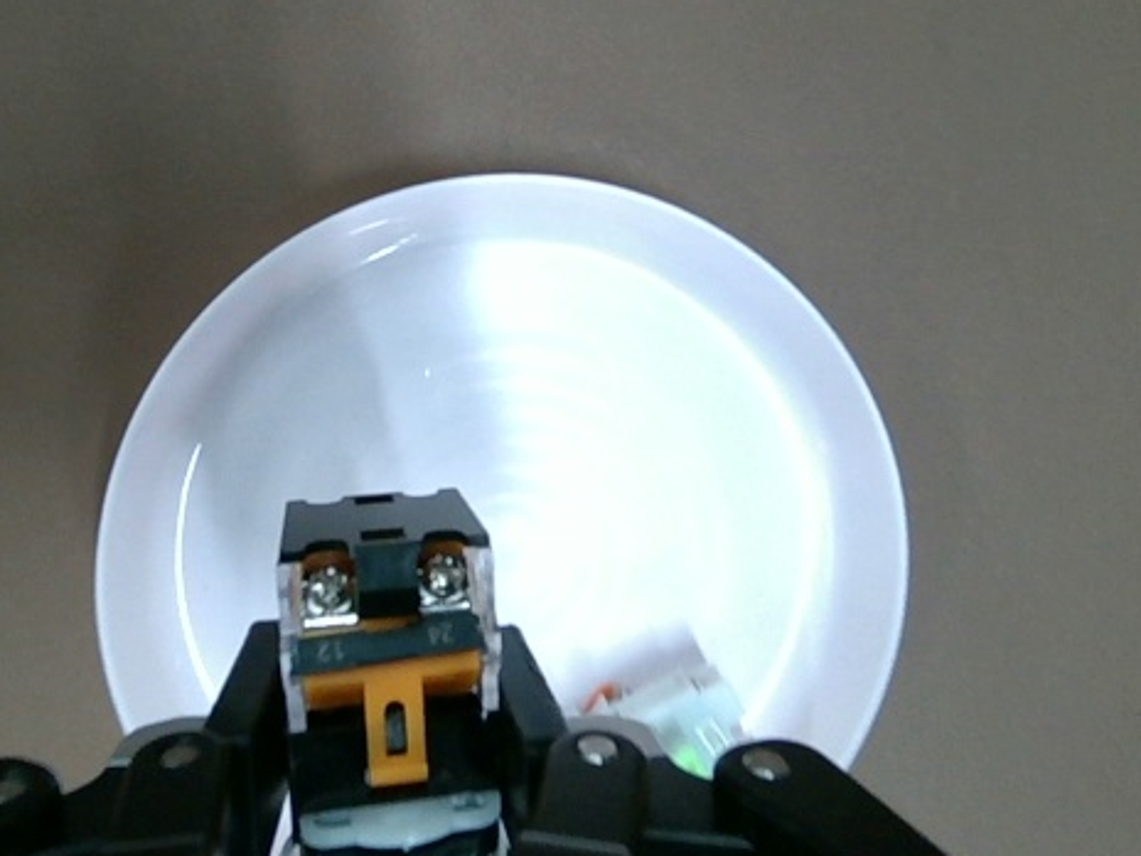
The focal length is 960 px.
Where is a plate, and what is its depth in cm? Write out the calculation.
Location: (559, 348)
Edges: (124, 442), (898, 479)
Span in the image = sqrt((898 - 124)^2 + (479 - 442)^2) = 775 px
Physical span: about 17.5 cm
Distance = focal length * physical span / span in the image = 960 * 17.5 / 775 = 21.7 cm
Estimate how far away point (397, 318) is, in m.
0.215
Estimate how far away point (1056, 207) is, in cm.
23.3
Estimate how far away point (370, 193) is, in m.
0.218
